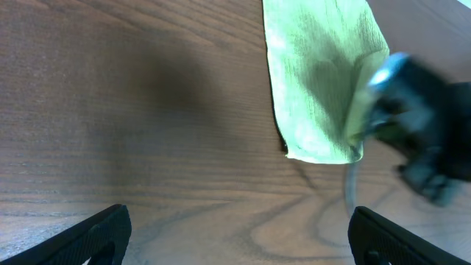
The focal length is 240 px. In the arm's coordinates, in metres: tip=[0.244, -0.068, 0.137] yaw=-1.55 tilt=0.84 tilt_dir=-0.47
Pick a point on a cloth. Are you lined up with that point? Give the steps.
Cloth: pixel (327, 46)
Spot straight below the gripper: (161, 205)
Gap right in the picture ~ 0.231 m
Gap up in the picture ~ 0.238 m
Picture right, in the arm's axes = (cos(yaw), sin(yaw)) = (cos(-1.55), sin(-1.55)) = (0.021, -1.000)
Picture up, in the arm's axes = (-sin(yaw), cos(yaw)) = (1.000, 0.021)
Move = gap right * picture right + gap up * picture up = 0.231 * (0.021, -1.000) + 0.238 * (1.000, 0.021) = (0.243, -0.226) m
Target = tip + move = (0.244, -0.068) + (0.243, -0.226) = (0.487, -0.294) m
Distance to move = sqrt(0.243**2 + (-0.226)**2) = 0.332 m
Lined up (within 0.02 m)? 0.332 >= 0.02, so no
